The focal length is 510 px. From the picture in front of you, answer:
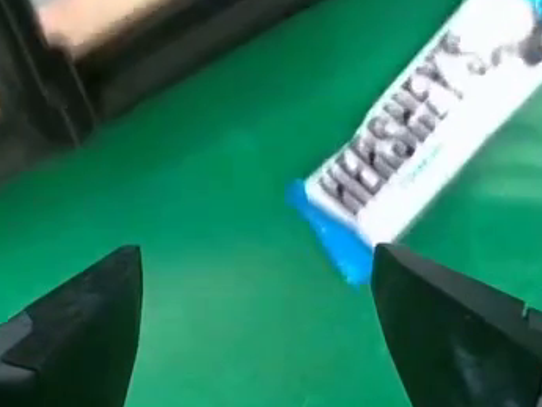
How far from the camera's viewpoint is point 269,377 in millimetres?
173

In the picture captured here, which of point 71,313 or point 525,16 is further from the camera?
point 525,16

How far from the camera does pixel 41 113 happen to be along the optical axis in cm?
14.1

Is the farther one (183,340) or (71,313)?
(183,340)

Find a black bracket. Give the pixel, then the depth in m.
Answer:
(5, 22), 0.128 m

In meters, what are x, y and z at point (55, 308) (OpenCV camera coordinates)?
(-0.032, 0.016, 0.073)

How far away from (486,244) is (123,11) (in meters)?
0.124

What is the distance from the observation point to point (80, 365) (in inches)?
2.70

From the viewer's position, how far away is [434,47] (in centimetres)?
14.0

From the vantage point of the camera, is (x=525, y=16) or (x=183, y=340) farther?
(x=183, y=340)

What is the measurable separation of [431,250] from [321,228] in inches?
1.33

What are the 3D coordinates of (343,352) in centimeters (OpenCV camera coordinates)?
(2.2, 4.7, 16.8)

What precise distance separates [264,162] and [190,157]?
2.4 centimetres

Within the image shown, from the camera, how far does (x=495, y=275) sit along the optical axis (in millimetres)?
156

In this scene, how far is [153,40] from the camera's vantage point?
142 millimetres

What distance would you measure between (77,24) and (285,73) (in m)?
0.064

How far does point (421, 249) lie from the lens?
0.517 feet

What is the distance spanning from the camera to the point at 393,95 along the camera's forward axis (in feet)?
0.468
